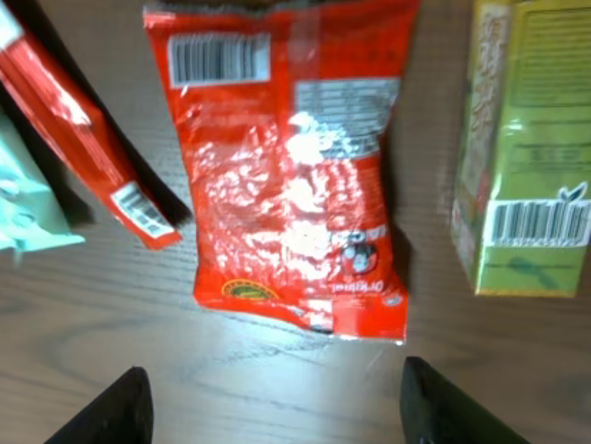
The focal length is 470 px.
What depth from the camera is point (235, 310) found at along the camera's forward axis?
0.829 feet

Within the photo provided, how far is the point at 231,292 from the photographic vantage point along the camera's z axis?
238mm

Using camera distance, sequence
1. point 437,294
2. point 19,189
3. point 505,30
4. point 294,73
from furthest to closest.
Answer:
point 437,294, point 19,189, point 294,73, point 505,30

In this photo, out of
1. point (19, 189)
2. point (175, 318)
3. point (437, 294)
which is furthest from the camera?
point (175, 318)

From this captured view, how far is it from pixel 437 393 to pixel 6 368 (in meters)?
0.342

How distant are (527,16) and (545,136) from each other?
1.54 inches

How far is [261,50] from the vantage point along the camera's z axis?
7.19 inches

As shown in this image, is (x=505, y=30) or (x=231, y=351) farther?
(x=231, y=351)

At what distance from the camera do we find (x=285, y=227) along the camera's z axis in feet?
0.687

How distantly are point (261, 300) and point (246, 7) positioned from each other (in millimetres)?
138

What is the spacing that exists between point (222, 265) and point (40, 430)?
0.245 metres

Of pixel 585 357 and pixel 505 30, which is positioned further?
pixel 585 357

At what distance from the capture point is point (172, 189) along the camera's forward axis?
244mm

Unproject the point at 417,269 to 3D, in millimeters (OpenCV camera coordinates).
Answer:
(65, 26, 253)

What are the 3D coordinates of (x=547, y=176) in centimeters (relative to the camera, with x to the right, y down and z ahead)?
(8.8, -1.6, 16.7)

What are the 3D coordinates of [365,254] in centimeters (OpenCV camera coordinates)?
(3.1, 1.5, 21.2)

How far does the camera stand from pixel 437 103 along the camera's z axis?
0.214 m

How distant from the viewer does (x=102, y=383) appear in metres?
0.314

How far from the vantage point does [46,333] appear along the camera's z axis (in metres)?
0.298

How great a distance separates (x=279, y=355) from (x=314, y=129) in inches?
6.20

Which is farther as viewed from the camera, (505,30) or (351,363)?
(351,363)

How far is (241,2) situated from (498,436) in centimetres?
19.3

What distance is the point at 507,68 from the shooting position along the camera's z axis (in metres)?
0.156
